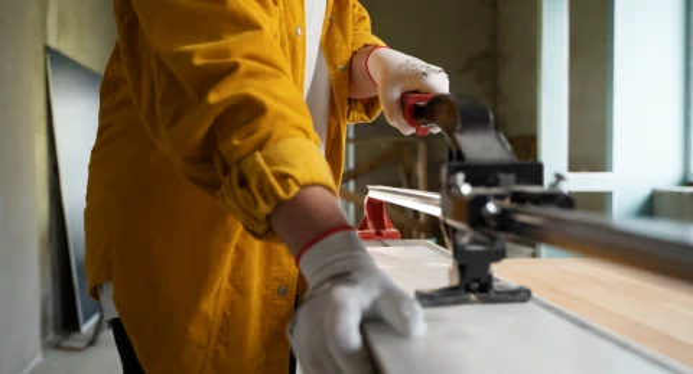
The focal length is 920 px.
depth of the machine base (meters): 1.13
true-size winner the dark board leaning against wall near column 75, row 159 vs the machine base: dark board leaning against wall
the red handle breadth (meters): 0.04
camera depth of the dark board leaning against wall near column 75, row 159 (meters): 3.21
